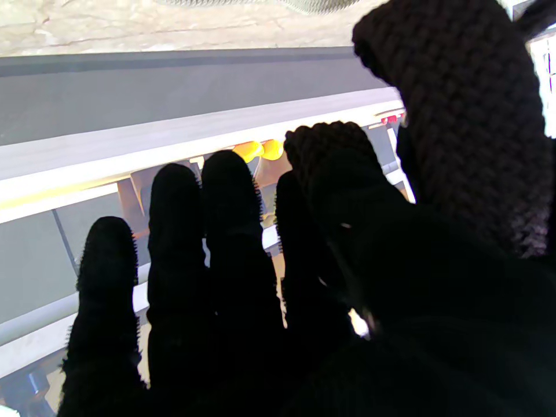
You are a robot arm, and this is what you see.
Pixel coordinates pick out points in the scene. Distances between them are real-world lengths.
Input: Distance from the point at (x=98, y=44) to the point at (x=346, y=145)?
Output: About 33.7 cm, straight-line.
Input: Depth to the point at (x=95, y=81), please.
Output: It's roughly 33.1 cm from the lens.
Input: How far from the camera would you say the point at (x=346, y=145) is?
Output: 9.7 cm, roughly.
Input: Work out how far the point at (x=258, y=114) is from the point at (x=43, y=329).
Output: They're about 37.4 cm apart.
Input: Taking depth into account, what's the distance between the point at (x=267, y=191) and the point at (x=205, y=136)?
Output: Best guess: 11.6 cm.
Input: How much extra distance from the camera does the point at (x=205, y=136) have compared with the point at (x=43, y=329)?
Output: The point at (x=205, y=136) is 13.3 cm farther back.
